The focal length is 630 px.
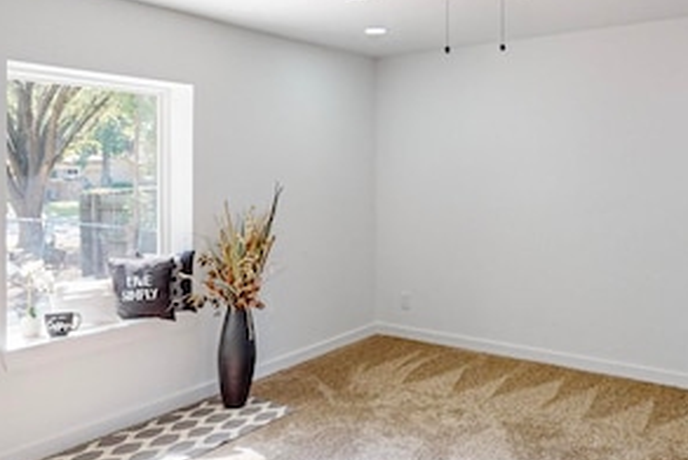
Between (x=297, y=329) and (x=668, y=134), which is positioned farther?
(x=297, y=329)

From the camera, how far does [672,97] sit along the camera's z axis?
12.5 feet

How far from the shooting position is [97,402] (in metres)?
3.81

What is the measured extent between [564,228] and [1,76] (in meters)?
3.49

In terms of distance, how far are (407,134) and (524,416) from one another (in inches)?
98.6

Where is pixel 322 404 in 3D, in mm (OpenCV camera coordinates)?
(-91, 1045, 4043)

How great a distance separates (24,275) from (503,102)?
3241 mm

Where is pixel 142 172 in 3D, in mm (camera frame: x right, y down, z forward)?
(-1215, -379, 4168)

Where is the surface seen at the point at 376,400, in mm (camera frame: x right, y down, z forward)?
(238, 1041, 4079)

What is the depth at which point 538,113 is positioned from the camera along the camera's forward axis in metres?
4.45

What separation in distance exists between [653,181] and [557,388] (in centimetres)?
150

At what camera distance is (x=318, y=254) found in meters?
5.03

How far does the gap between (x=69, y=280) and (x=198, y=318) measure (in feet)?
2.57

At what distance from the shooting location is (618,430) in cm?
342

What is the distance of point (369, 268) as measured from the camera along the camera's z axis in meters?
5.53

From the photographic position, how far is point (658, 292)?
400 cm

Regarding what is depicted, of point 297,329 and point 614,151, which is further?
point 297,329

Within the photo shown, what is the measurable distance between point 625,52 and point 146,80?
3.06m

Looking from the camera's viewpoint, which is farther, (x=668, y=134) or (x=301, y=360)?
(x=301, y=360)

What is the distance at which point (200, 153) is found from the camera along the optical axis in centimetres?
416

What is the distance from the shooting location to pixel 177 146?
416 cm
